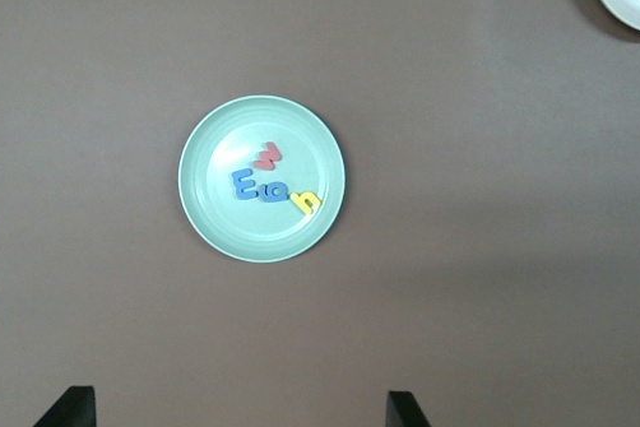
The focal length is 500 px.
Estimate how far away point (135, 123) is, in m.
0.61
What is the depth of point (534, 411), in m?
0.64
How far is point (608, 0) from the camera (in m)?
0.55
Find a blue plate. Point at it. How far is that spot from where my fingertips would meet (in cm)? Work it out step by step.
Where the fingertips would meet: at (241, 415), depth ≈ 16.4 cm
Blue plate: at (261, 171), depth ≈ 60.9 cm
Ahead = object depth − fingertip depth = 60.9 − 16.4 = 44.5 cm
Right of the fingertips ≈ -0.3 cm
Down from the fingertips ≈ -13.3 cm
Distance = √(ahead² + right² + down²) = √(44.5² + (-0.3)² + (-13.3)²) = 46.4 cm
